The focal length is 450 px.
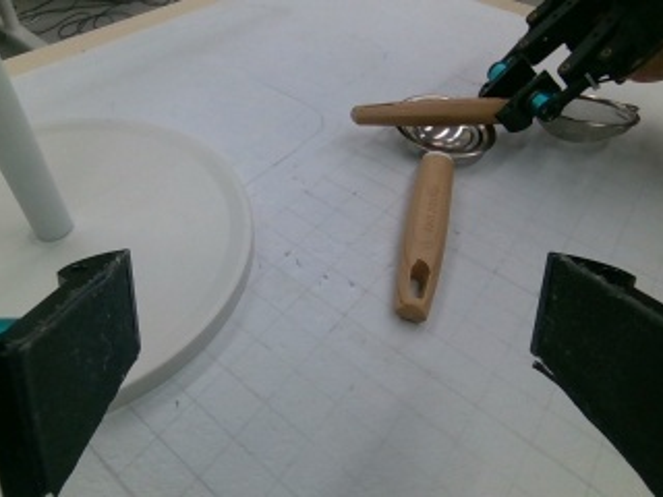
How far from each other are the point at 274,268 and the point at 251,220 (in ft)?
0.100

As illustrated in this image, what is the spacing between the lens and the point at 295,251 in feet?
0.811

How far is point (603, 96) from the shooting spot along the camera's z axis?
418mm

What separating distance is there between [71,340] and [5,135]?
0.501ft

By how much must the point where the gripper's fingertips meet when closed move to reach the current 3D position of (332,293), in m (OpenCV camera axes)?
(0.000, 0.017, 0.119)

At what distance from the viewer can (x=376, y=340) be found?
216 mm

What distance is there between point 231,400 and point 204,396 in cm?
1.2

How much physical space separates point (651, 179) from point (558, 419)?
0.733 ft

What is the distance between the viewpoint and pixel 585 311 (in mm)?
86

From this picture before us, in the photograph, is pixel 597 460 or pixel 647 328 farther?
pixel 597 460

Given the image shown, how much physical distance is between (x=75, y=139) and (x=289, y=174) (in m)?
0.139

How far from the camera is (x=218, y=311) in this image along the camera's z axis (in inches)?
7.98

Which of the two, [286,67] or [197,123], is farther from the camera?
[286,67]

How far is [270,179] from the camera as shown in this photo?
0.286m

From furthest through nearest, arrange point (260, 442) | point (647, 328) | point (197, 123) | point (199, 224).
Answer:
point (197, 123), point (199, 224), point (260, 442), point (647, 328)

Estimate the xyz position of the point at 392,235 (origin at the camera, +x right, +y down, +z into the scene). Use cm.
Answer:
(3.5, -0.8, 26.6)

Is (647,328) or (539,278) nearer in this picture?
(647,328)

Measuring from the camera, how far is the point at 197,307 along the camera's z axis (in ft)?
0.664

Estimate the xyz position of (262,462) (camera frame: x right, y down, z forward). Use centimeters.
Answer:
(-2.7, 8.3, 17.2)

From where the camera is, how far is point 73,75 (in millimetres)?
345

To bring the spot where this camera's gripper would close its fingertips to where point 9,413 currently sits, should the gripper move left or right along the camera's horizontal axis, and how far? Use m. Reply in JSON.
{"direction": "left", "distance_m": 0.043}

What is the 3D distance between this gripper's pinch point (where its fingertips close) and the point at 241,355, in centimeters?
10.6

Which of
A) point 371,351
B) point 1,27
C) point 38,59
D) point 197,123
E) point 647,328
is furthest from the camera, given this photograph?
point 1,27

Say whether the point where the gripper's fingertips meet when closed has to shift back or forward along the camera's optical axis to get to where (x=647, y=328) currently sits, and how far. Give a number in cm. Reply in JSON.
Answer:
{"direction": "back", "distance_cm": 4.0}

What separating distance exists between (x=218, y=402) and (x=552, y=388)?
0.149 meters

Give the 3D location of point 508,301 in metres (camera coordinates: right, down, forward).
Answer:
(0.092, 0.028, 0.244)

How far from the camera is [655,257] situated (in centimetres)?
28.2
